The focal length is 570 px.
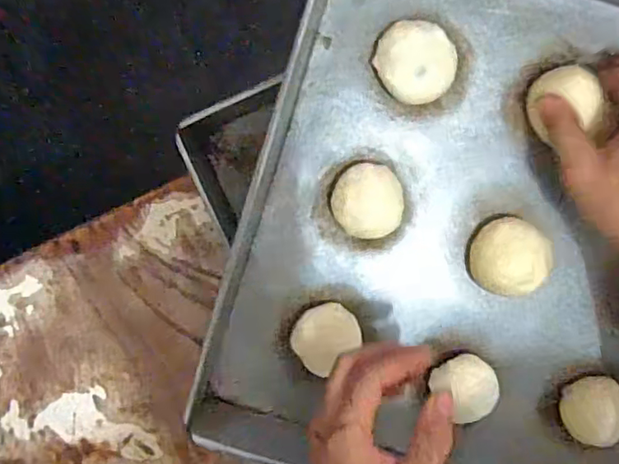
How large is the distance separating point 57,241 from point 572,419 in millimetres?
472

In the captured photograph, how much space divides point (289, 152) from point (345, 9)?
0.12m

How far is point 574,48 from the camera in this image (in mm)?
439

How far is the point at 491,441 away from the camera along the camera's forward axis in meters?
0.51

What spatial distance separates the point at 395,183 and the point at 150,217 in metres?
0.23

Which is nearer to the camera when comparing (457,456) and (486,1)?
(486,1)

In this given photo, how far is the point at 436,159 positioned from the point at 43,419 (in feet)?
1.43

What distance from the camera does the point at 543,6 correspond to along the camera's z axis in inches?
17.20

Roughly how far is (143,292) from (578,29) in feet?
1.41

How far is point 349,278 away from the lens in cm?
46.5

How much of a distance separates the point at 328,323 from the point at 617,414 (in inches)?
9.85

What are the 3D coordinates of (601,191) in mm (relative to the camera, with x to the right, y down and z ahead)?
(197, -28, 383)

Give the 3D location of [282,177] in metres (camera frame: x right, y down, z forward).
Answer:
(-0.021, -0.044, 0.452)

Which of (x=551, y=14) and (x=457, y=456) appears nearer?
(x=551, y=14)

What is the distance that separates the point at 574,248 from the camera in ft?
1.53

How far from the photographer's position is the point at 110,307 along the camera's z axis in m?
0.53

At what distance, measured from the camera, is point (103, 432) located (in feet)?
1.79

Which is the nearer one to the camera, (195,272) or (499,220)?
(499,220)

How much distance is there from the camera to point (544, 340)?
48.7 centimetres

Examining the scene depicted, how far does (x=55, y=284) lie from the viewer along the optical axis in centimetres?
52.3

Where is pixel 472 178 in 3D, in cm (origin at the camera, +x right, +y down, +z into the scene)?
(13.2, -4.3, 46.0)
